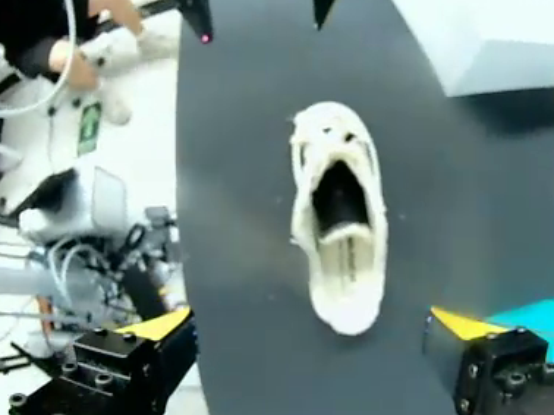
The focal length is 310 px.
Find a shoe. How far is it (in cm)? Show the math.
Location: (339, 217)
Opposite edges: (292, 219), (385, 218)
Span in the image = sqrt((385 - 292)^2 + (219 - 218)^2) = 93 px
True span ≈ 8.9 cm
Depth = focal length * true span / span in the image = 310 * 8.9 / 93 = 29.7 cm
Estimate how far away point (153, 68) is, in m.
1.294
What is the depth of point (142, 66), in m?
1.300
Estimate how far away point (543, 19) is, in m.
0.310
